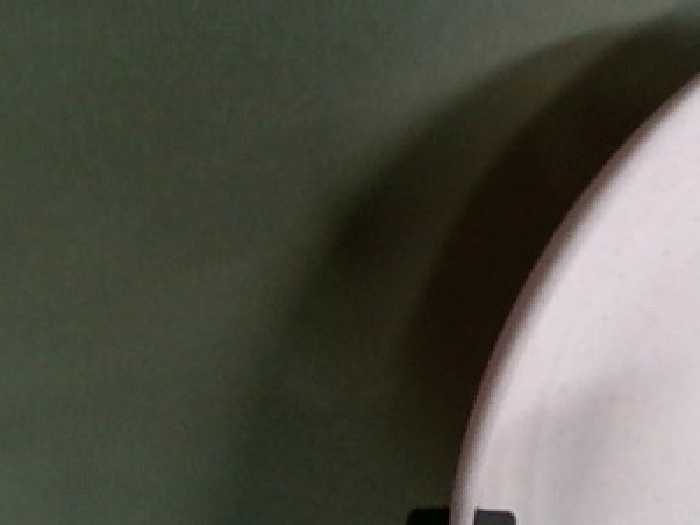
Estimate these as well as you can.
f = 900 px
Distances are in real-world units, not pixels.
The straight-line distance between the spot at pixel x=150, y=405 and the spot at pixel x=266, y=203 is 38 mm.
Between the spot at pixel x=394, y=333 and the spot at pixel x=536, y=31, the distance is 61 mm.
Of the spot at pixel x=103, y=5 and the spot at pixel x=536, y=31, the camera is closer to the spot at pixel x=103, y=5.
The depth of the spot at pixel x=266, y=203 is 152 mm.
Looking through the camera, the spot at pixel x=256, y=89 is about 146 mm away.
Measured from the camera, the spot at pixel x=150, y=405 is 154 mm away.
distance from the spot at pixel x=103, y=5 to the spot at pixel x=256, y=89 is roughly 25 mm
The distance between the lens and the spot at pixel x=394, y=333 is 167 mm.
